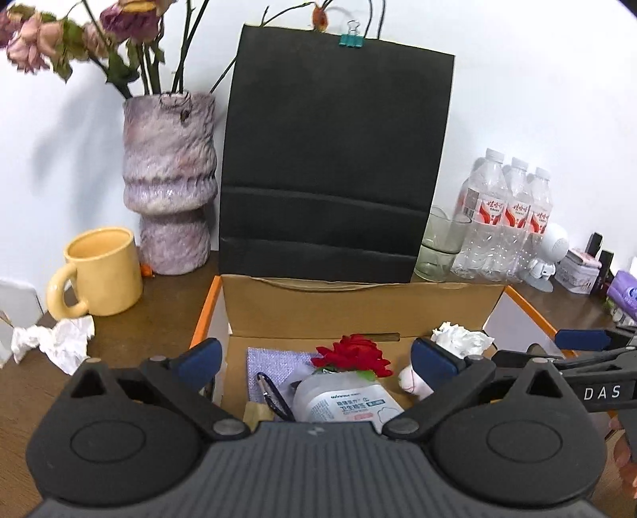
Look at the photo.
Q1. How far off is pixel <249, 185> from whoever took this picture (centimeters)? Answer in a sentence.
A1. Pixel <249, 185> appears at a camera distance of 33 cm.

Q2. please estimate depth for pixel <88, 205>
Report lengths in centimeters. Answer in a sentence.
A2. Pixel <88, 205> is at a depth of 43 cm.

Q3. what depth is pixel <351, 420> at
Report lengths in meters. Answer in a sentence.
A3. From the viewpoint of this photo, pixel <351, 420> is 0.16 m away.

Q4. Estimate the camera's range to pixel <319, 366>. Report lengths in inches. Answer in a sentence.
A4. Looking through the camera, pixel <319, 366> is about 9 in away.

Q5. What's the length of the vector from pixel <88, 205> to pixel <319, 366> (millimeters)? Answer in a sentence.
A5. A string stretched from pixel <88, 205> to pixel <319, 366> would measure 512 mm.

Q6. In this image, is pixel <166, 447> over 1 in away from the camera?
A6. Yes.

